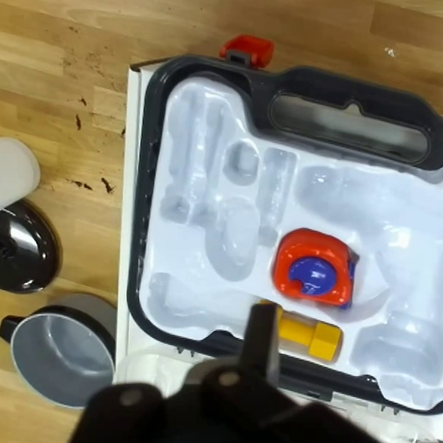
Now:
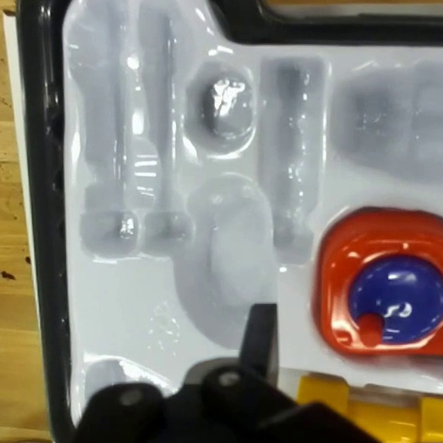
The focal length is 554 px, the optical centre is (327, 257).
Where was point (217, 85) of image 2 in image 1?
[242, 150]
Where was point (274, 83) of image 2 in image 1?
[271, 159]
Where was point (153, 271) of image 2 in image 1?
[194, 234]
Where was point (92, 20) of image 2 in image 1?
[182, 101]
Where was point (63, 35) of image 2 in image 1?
[167, 107]
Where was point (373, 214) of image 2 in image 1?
[308, 233]
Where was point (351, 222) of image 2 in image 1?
[297, 235]
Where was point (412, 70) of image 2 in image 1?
[338, 169]
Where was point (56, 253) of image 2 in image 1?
[144, 213]
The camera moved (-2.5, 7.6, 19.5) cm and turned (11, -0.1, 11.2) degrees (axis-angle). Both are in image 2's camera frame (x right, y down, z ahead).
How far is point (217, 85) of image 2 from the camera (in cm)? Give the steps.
In image 1: (242, 150)
Lens distortion: small
With the camera's turn undone = (242, 150) rotated by (-11, 0.1, -11.2) degrees = (236, 275)
Disparity in y = 275 - 85 = 190 px
Pixels from centre = 275 - 257 = 18 px
Depth = (focal length * move down - pixels from centre * move ahead) / disparity = (554 * 7.6 - 18 * 19.5) / 190 = (4210.4 - 351) / 190 = 3859.4 / 190 = 20.3 cm
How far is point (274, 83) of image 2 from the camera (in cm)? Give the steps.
In image 1: (271, 159)
Lens distortion: small
With the camera's turn undone = (271, 159) rotated by (-11, 0.1, -11.2) degrees = (265, 278)
Disparity in y = 278 - 83 = 195 px
Pixels from centre = 278 - 257 = 21 px
Depth = (focal length * move down - pixels from centre * move ahead) / disparity = (554 * 7.6 - 21 * 19.5) / 195 = (4210.4 - 409.5) / 195 = 3800.9 / 195 = 19.5 cm
